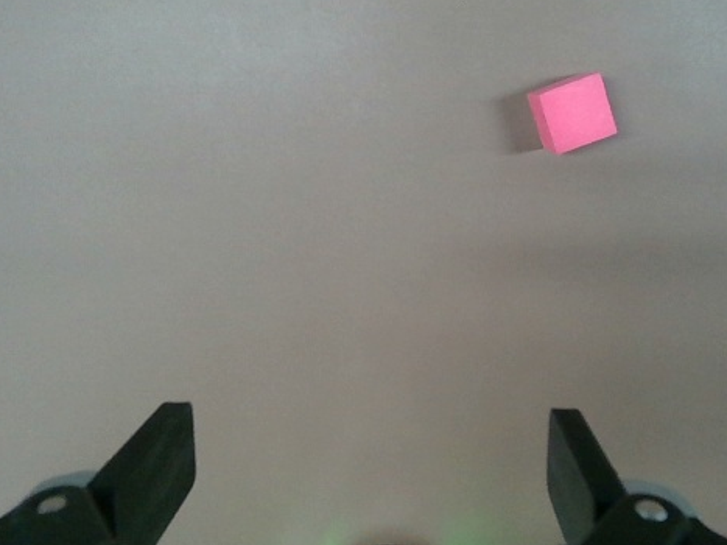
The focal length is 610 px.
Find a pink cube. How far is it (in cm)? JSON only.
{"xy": [572, 112], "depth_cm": 55.5}
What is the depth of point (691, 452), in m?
0.69
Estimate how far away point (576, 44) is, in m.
0.60
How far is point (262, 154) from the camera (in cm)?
62.4
